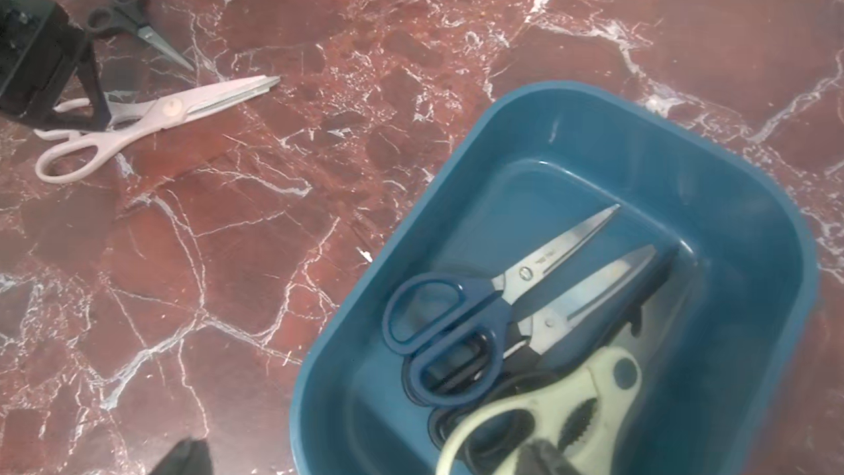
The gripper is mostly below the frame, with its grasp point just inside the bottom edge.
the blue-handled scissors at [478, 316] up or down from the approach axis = down
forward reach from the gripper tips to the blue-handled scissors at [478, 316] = 13.4 cm
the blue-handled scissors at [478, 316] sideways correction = right by 6.4 cm
